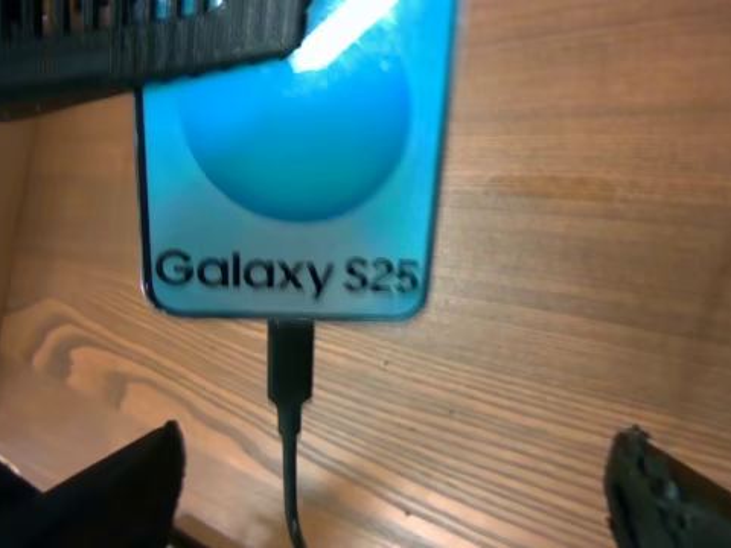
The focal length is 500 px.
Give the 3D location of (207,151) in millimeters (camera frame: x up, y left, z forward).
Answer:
(27, 34, 110)

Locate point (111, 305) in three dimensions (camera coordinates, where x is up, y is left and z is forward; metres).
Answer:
(-0.037, 0.298, 0.599)

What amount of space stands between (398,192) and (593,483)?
0.27 meters

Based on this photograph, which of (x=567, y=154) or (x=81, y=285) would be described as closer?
(x=567, y=154)

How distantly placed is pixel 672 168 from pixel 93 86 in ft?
1.01

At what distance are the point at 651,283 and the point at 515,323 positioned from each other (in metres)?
0.09

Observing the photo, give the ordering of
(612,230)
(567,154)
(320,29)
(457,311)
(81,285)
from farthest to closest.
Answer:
(81,285)
(457,311)
(567,154)
(612,230)
(320,29)

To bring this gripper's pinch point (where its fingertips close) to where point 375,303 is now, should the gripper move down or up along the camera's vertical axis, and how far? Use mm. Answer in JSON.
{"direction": "up", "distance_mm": 27}

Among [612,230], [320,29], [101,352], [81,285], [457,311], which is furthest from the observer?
[81,285]

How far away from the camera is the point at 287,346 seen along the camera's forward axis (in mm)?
134

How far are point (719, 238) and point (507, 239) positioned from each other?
0.12 meters

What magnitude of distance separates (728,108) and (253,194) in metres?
0.30

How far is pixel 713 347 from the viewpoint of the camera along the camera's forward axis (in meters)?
0.27

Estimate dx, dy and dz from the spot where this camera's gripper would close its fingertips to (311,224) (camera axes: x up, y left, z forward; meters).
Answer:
(0.046, 0.018, 0.021)

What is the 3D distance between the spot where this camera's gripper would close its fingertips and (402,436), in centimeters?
28.9

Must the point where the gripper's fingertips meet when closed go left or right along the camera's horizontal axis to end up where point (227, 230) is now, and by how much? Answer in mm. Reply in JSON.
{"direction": "left", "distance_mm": 37}

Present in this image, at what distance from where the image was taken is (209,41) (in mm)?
95

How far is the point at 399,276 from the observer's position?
0.398 feet

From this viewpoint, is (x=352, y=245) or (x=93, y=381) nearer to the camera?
(x=352, y=245)

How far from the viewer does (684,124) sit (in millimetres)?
286

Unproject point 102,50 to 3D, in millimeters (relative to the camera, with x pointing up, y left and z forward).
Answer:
(41, 48, 92)

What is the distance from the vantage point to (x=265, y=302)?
0.395ft

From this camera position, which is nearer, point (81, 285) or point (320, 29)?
point (320, 29)

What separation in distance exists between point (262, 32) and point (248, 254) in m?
0.05

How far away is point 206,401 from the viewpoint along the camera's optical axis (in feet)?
1.61

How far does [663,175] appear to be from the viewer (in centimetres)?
29.0

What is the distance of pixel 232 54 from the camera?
0.10 metres
